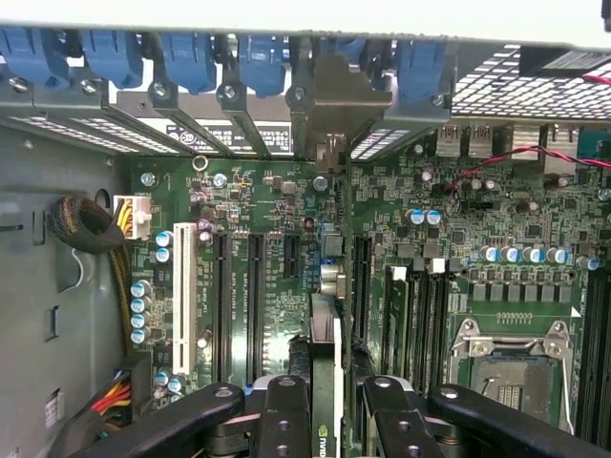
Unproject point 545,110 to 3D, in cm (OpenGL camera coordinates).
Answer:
(11.1, 5.7, -17.1)

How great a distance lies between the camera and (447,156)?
0.215 metres

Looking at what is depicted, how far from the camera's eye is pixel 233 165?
218mm

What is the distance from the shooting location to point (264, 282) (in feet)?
0.729

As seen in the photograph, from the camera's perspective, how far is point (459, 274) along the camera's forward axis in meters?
0.224

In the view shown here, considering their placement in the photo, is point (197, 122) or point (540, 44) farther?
point (197, 122)

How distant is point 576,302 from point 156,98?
253 mm

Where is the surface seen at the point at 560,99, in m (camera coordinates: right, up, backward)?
(0.106, 0.055, -0.153)

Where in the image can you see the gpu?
[325,329]

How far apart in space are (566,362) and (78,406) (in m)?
0.275

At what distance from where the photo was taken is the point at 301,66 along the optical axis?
0.354 ft

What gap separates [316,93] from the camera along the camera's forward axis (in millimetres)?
110

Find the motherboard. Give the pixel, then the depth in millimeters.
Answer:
(477, 219), 222 millimeters

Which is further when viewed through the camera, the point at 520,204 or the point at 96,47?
the point at 520,204

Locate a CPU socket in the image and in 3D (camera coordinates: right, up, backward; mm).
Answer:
[511,367], at (126, -82, -227)

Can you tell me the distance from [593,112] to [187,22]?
188mm

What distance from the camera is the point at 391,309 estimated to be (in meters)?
0.224

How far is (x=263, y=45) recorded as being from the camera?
0.095m

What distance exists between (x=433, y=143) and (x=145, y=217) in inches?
6.42

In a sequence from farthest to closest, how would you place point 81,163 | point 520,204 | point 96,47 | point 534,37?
point 520,204
point 81,163
point 96,47
point 534,37
